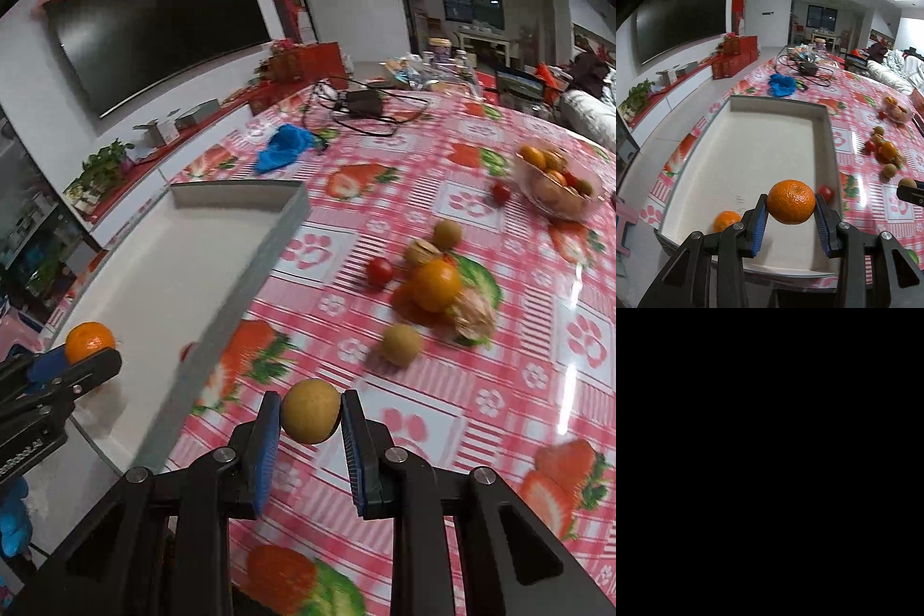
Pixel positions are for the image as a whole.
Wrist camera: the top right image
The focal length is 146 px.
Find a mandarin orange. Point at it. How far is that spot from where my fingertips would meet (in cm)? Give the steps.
Where the fingertips would meet: pixel (790, 199), depth ≈ 13.1 cm
Mandarin orange: pixel (791, 201), depth ≈ 9.7 cm
Ahead = object depth - fingertip depth = 9.7 - 13.1 = -3.4 cm
Right of the fingertips ≈ 0.1 cm
Down from the fingertips ≈ -0.7 cm
Distance = √(ahead² + right² + down²) = √((-3.4)² + 0.1² + (-0.7)²) = 3.5 cm
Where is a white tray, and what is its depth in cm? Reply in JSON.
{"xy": [819, 132], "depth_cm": 27.2}
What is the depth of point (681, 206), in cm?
15.1
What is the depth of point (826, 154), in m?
0.239
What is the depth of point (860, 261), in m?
0.048
